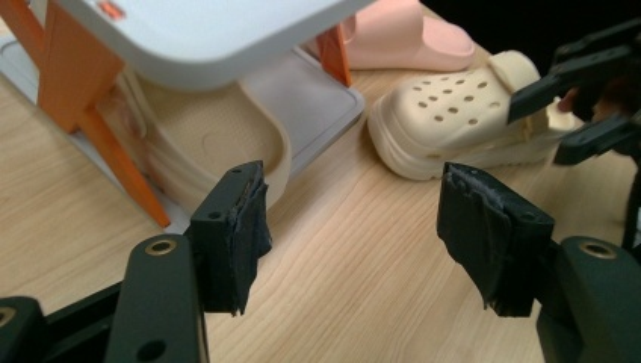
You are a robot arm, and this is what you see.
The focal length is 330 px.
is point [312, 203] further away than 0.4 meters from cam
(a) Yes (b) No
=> (b)
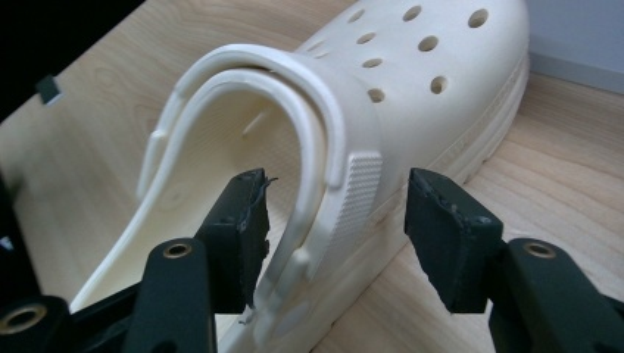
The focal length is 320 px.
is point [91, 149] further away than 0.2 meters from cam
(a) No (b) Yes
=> (b)
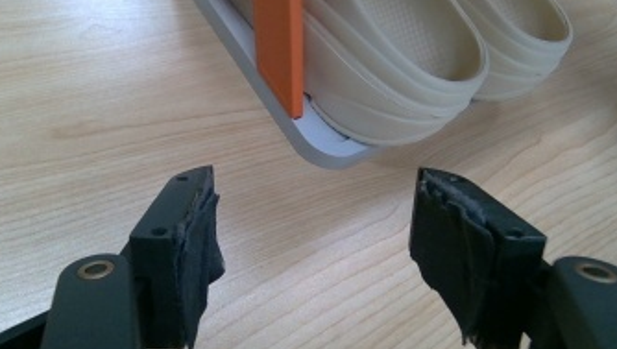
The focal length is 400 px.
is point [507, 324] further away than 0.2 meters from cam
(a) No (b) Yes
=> (a)
